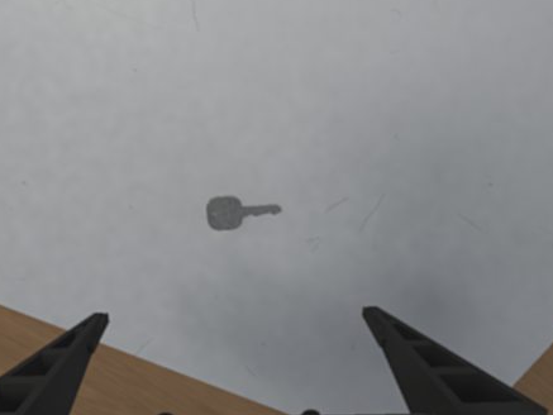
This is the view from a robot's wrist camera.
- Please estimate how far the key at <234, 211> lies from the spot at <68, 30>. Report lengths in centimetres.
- 15.4 centimetres
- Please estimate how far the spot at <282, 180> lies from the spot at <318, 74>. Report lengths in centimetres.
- 7.2 centimetres
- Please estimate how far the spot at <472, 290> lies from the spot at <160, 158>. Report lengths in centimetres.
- 25.0 centimetres
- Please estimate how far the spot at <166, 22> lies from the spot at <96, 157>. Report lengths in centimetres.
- 9.8 centimetres
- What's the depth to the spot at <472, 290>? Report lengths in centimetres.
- 30.7 centimetres
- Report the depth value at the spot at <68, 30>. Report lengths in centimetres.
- 20.0 centimetres
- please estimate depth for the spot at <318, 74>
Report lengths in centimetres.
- 23.0 centimetres
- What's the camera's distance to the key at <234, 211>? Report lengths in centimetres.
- 25.6 centimetres
